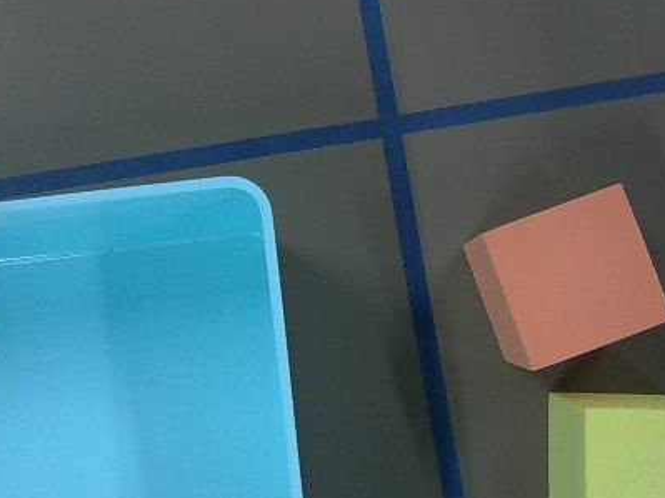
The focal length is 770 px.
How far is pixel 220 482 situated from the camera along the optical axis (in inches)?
14.54

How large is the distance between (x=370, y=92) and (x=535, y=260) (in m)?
0.123

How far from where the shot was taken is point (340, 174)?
0.381 meters

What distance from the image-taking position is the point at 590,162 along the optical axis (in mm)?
378

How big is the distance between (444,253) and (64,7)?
22.5 centimetres

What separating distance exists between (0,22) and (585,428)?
1.102ft

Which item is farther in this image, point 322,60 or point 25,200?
point 322,60

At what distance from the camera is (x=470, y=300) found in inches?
14.75

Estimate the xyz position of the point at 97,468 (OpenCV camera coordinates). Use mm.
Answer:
(-111, 104, 371)

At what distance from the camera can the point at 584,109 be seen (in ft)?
1.248

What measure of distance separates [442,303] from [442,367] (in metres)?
0.031

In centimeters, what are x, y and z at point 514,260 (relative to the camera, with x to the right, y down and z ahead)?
(7.5, 0.5, 31.9)

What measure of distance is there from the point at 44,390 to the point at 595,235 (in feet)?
0.865

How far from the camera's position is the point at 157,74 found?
1.266 feet

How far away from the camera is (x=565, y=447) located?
1.116 feet

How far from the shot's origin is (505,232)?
0.320 metres

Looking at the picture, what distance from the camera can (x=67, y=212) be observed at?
292 mm

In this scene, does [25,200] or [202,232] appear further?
[202,232]

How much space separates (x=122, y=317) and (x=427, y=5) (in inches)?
8.45

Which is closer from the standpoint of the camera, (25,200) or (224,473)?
(25,200)

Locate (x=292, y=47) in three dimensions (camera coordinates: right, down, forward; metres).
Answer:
(-0.020, -0.100, 0.385)
